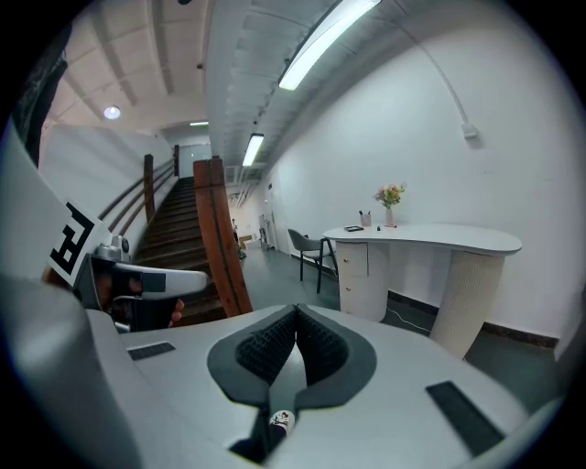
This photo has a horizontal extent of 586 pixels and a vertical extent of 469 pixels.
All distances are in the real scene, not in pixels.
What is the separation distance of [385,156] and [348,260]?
0.961 m

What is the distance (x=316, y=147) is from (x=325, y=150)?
0.220 meters

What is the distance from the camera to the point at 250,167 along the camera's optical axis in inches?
138.31

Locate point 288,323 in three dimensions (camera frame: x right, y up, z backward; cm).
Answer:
(-0.6, -6.5, -9.1)

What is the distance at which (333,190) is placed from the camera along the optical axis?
166.4cm

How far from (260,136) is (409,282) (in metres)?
2.810

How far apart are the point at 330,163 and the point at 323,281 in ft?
5.246

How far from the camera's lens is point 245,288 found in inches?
30.13

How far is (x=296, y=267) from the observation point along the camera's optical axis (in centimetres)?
263.2

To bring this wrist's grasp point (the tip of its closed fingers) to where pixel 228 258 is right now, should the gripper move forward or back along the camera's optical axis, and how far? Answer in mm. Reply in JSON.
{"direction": "forward", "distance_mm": 609}

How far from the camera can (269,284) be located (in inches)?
82.24

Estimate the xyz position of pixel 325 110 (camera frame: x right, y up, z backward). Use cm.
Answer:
(37.3, 159.8, -141.3)

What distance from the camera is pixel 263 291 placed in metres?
1.872

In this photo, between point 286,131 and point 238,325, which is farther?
point 286,131

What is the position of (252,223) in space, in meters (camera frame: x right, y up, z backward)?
(-1.565, 0.403, -4.765)

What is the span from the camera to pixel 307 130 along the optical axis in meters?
1.835

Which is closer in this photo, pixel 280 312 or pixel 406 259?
pixel 280 312

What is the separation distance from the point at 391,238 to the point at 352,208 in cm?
90.5

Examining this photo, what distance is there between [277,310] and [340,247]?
908mm

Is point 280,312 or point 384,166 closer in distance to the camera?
point 280,312

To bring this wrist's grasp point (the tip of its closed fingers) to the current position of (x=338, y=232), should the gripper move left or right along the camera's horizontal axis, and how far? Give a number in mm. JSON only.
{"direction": "right", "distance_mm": 328}

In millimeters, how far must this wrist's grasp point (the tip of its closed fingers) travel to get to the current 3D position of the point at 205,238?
734

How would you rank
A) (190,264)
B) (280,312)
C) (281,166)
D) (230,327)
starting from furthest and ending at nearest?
(281,166)
(190,264)
(280,312)
(230,327)

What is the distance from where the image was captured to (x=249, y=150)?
2.404 m

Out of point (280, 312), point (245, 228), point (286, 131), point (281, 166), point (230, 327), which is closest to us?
point (230, 327)

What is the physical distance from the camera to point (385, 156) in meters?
0.987

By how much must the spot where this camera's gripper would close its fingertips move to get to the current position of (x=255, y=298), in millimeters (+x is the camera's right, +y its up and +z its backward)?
(-551, -805, -1622)
